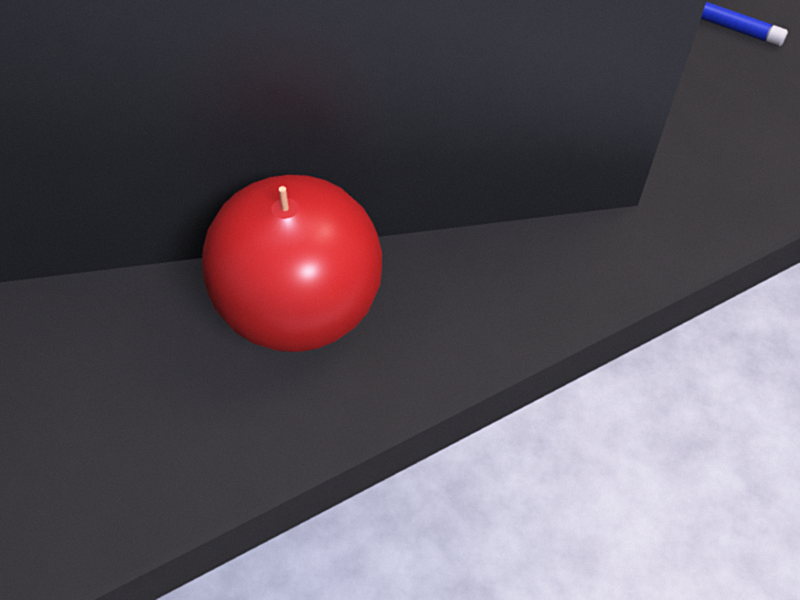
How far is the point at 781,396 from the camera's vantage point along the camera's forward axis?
115.8 centimetres

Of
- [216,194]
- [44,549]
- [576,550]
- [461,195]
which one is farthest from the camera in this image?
[576,550]

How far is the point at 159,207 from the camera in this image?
0.356m

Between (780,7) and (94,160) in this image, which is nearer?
(94,160)

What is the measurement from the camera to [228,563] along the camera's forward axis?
102.2 cm

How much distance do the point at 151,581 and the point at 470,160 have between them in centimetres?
20.3

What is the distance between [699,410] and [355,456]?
0.914 m

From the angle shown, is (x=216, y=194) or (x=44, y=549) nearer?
(x=44, y=549)

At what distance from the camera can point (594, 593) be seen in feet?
3.297

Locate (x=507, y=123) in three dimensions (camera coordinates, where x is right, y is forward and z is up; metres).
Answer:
(0.043, 0.350, 0.070)

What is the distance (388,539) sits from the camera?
104.0 cm

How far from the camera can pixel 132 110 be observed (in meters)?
0.314

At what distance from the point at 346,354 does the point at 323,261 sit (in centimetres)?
5.7

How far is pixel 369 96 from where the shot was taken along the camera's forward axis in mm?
327

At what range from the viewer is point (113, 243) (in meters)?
0.369

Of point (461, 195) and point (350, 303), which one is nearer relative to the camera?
point (350, 303)

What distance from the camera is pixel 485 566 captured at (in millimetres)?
1022

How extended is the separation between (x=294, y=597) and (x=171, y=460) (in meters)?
0.727

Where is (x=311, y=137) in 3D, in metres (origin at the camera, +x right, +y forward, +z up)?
(-0.034, 0.339, 0.062)

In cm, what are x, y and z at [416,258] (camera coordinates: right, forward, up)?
(0.7, 38.6, 1.8)

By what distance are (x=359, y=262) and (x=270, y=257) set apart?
33 millimetres

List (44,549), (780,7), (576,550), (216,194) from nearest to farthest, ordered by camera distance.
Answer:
(44,549) → (216,194) → (780,7) → (576,550)

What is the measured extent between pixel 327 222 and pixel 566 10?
113 millimetres
